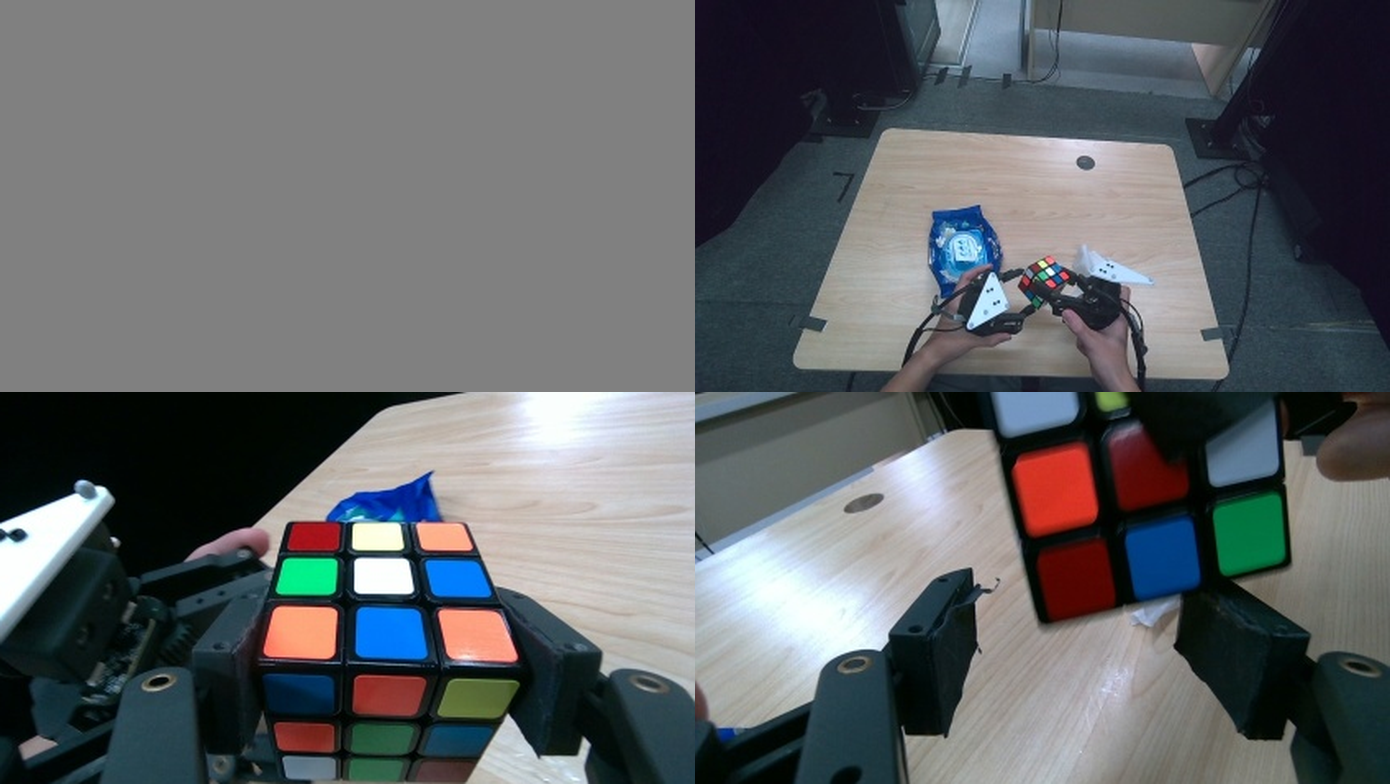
<question>need distance the cube @ (383, 639) to the point at (165, 620)
Report lengths in centimetres. A rough figure will do. Digits only.</question>
<answer>11</answer>
<question>need distance the point at (639, 450) to the point at (415, 743)
Report lengths in centimetres. A rough figure will do. Digits only.</question>
<answer>33</answer>
<question>need distance the point at (559, 704) to the point at (109, 614)
Report lengths in centimetres. A rough figure will do. Digits only.</question>
<answer>15</answer>
<question>need distance the point at (241, 452) to the point at (657, 577)
Report lengths in centimetres. A rough figure will do. Digits only.</question>
<answer>110</answer>
<question>Tell me the distance from the viewpoint to the point at (241, 452). Report lengths in centimetres. A rough figure will do. Digits only.</question>
<answer>110</answer>
<question>I want the one farther from the camera, the cube @ (383, 639) or the point at (165, 620).</question>
<answer>point at (165, 620)</answer>
<question>Give the depth of the point at (415, 743) relative to the camera. Report lengths in centimetres. A rough figure will do. Digits only.</question>
<answer>9</answer>
<question>So how much further back is the point at (639, 450) than the point at (109, 614), then, in centimetres? A rough figure will do. Digits only.</question>
<answer>15</answer>
